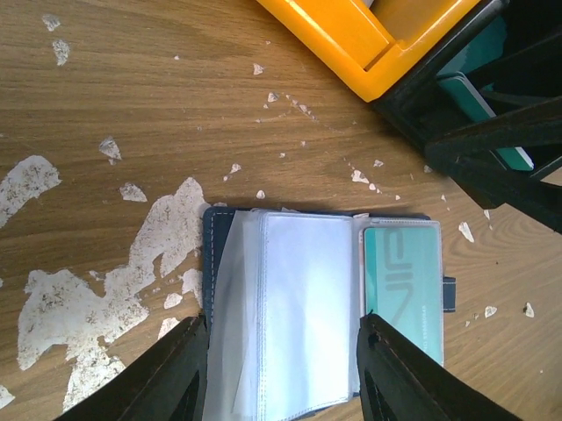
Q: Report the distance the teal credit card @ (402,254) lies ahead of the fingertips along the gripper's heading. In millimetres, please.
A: About 99 mm.
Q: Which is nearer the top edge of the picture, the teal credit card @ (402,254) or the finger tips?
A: The teal credit card @ (402,254).
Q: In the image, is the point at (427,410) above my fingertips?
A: No.
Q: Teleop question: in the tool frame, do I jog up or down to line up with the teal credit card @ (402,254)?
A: Down.
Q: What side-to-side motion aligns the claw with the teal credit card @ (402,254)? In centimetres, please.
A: Right 7.0 cm.
